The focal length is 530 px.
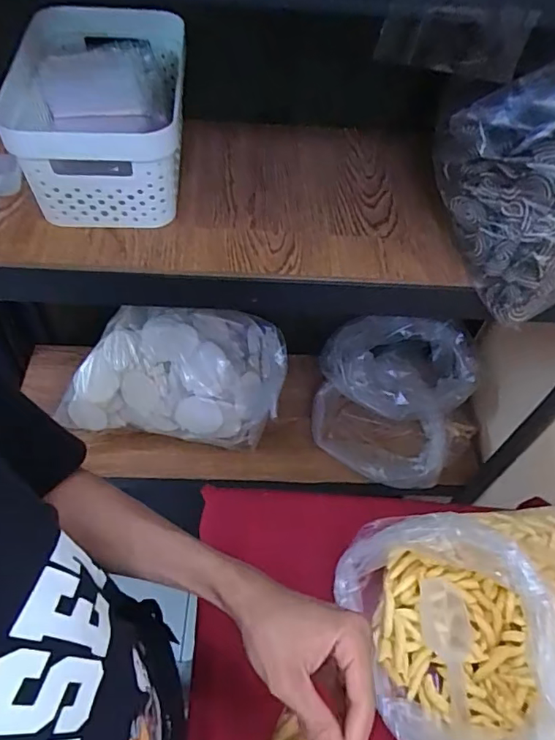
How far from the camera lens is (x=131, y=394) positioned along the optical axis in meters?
0.89

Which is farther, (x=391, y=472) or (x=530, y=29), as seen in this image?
(x=391, y=472)

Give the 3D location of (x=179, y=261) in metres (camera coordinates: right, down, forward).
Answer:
(-0.109, -0.120, 0.584)

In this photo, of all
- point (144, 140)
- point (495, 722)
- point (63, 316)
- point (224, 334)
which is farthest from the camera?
point (63, 316)

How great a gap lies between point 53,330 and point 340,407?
0.60 meters

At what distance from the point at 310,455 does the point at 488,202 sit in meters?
0.60

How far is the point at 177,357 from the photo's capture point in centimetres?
86.1

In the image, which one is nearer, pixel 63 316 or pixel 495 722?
pixel 495 722

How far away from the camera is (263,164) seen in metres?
0.68

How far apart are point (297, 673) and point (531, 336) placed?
783 mm

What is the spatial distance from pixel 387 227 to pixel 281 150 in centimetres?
18.1

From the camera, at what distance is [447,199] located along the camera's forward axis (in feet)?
1.91

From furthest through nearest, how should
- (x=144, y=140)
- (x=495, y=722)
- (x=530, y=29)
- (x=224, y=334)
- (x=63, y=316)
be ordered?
(x=63, y=316) → (x=224, y=334) → (x=495, y=722) → (x=144, y=140) → (x=530, y=29)

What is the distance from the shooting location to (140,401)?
0.89 m

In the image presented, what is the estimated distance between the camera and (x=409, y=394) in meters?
0.93

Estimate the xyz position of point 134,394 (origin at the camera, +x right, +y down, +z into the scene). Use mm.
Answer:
(-241, 42, 886)

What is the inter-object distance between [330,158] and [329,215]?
11.2 cm

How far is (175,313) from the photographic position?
86.7 centimetres

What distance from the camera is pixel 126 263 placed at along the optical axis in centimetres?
56.7

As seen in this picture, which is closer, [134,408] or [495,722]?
[495,722]

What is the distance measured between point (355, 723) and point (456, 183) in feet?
1.61

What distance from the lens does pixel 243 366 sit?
2.862ft

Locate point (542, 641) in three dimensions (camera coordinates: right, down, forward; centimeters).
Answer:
(25.0, 25.6, 49.6)
